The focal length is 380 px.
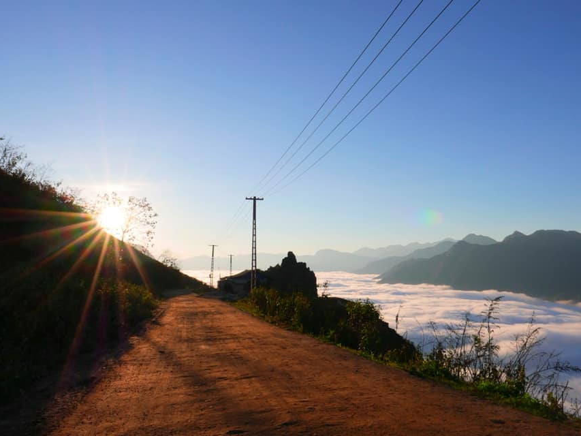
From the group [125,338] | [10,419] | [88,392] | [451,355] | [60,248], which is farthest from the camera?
[60,248]

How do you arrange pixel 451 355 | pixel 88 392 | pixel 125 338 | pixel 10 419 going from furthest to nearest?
pixel 125 338, pixel 451 355, pixel 88 392, pixel 10 419

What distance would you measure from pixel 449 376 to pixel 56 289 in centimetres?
1183

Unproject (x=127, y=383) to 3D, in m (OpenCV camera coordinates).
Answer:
(-3.16, 3.21, 7.26)

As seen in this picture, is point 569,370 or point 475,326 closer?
point 569,370

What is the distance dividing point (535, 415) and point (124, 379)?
7.35 m

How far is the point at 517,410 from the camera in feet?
20.3

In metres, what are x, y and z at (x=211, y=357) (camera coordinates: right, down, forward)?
(-2.02, 3.55, 9.59)

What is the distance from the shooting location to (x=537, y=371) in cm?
766

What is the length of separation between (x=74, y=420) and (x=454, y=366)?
7.83 m

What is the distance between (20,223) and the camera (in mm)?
17225

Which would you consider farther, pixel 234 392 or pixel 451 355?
pixel 451 355

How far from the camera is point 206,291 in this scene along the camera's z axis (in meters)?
59.1

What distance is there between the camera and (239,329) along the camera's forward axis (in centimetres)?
1516

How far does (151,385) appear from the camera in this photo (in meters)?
7.02

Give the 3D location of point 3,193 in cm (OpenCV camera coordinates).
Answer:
(-1362, -114, 1762)

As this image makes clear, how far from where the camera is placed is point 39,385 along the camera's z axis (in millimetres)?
7051

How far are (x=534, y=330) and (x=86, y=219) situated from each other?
24.2 meters

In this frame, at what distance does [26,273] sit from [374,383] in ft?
36.4

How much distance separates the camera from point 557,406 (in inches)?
244

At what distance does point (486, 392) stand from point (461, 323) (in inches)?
123

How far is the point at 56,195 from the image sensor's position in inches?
921
